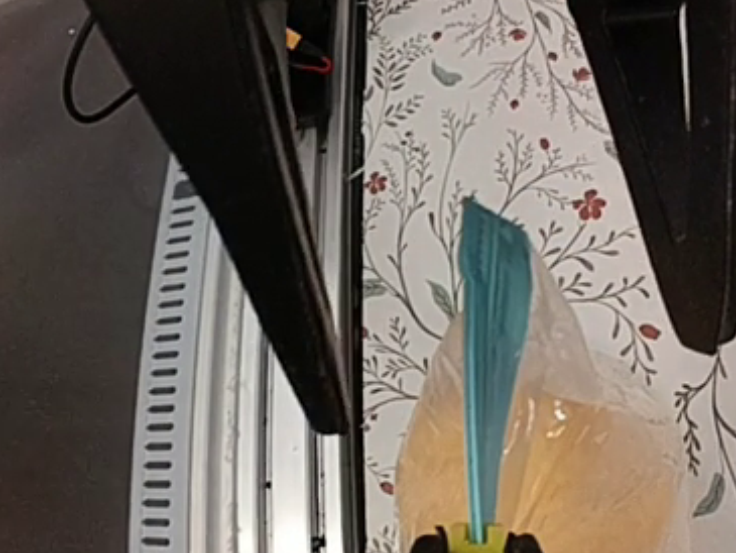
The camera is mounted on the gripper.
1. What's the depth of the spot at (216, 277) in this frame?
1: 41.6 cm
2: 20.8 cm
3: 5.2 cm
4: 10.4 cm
1
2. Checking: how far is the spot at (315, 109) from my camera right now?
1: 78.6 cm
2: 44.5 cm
2
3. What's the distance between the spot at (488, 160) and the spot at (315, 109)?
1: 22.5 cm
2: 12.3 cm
2
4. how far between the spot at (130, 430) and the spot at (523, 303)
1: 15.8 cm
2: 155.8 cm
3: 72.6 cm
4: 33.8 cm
4
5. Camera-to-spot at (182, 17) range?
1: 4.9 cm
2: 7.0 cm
2
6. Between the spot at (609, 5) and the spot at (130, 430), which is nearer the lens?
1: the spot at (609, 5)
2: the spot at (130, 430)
1
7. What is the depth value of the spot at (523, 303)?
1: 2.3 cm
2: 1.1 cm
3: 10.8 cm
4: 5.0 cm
3
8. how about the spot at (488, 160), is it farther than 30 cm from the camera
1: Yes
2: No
1
